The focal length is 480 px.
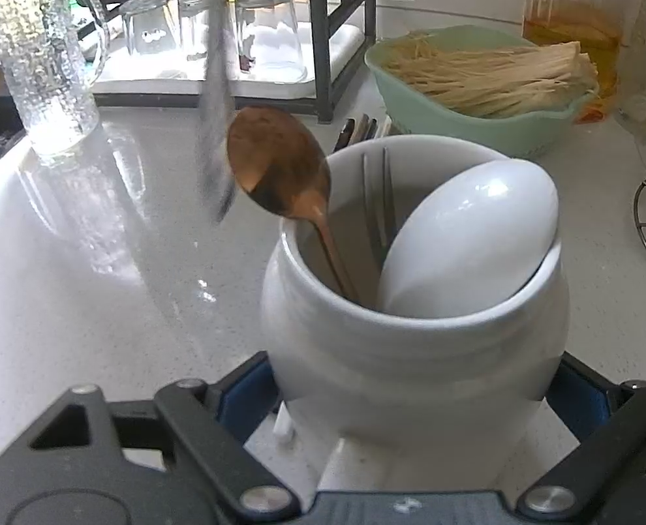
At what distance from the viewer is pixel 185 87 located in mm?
397

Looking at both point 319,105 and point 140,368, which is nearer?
point 140,368

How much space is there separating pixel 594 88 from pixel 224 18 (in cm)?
31.1

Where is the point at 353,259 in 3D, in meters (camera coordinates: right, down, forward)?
(0.008, -0.001, 0.121)

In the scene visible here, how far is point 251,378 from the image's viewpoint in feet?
0.350

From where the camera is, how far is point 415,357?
84 millimetres

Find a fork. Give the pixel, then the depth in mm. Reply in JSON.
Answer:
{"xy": [378, 205], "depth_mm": 122}

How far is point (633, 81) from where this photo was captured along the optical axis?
12.92 inches

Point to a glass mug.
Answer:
(46, 62)

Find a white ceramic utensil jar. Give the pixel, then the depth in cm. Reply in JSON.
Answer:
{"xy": [412, 343], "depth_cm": 8.2}

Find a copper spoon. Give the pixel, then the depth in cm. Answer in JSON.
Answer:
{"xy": [278, 163], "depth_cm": 9.4}

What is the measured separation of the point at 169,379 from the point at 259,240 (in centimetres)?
9.9

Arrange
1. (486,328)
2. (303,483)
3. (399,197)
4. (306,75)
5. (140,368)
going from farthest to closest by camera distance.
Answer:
(306,75)
(140,368)
(303,483)
(399,197)
(486,328)

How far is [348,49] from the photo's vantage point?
1.352ft

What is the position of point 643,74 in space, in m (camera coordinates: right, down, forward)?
(0.266, -0.161, 0.319)

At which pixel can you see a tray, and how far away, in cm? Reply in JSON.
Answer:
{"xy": [323, 56], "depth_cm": 32.9}

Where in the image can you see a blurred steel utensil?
(216, 57)

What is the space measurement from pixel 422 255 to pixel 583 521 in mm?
64

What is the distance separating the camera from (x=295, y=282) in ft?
0.297

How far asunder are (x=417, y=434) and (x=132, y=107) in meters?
0.428

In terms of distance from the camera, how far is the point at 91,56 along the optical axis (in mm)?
409

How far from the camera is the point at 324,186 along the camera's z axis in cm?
10.1
